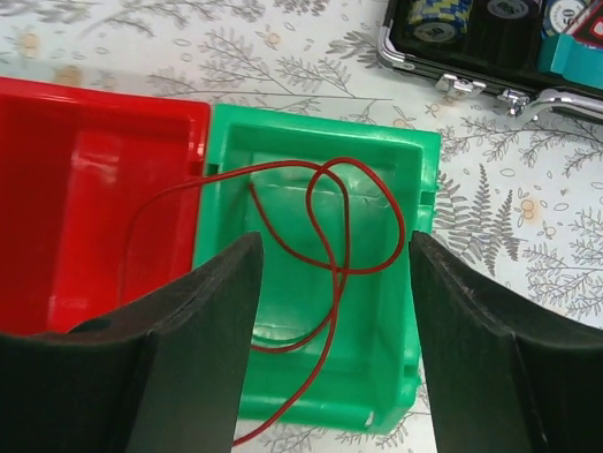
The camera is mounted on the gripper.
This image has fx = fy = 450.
The distance from the camera to the black case near (x=491, y=63) comes out to 28.2 cm.
Straight-line range from the fingertips to the green tray near (x=364, y=390): 16.6 cm.
Relative to the end effector, the black case near (x=491, y=63) falls on the right.
